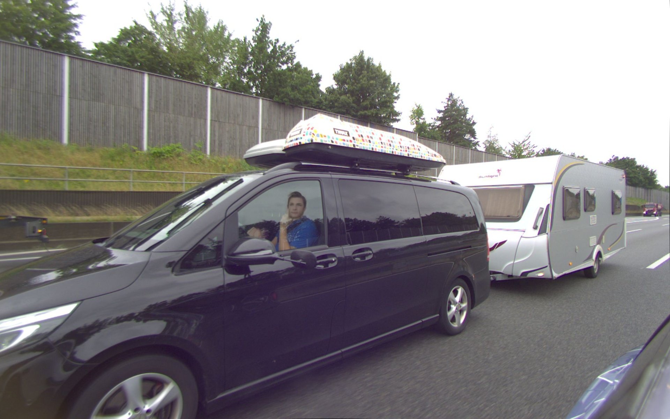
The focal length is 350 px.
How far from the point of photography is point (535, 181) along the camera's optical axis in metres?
6.16

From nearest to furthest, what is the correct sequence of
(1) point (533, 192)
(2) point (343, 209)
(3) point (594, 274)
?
(2) point (343, 209)
(1) point (533, 192)
(3) point (594, 274)

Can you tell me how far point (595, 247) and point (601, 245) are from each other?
1.74 feet

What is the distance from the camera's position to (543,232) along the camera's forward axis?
583 centimetres

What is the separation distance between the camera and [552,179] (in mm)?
5972

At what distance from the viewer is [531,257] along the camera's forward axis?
5.97m

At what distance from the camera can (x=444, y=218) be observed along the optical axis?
12.8ft

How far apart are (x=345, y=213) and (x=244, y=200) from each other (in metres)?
1.28

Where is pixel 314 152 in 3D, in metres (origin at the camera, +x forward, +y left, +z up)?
(3.98, 0.19, 0.58)

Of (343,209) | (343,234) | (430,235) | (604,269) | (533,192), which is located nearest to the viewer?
(343,209)

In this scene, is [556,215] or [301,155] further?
[556,215]

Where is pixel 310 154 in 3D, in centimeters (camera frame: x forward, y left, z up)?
(398, 23, 56)

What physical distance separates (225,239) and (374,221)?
135 centimetres

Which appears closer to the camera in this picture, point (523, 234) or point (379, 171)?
point (379, 171)

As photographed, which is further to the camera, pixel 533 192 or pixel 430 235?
pixel 533 192

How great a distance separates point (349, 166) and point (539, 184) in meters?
4.44

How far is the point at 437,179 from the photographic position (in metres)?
4.20

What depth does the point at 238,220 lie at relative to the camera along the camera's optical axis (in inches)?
120

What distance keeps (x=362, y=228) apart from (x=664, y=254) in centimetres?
1331

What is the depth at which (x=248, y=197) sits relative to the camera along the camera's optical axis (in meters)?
3.99

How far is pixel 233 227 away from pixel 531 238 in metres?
5.21

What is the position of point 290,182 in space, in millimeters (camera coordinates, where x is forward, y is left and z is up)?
(3303, 377, 208)

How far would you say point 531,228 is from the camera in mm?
6024
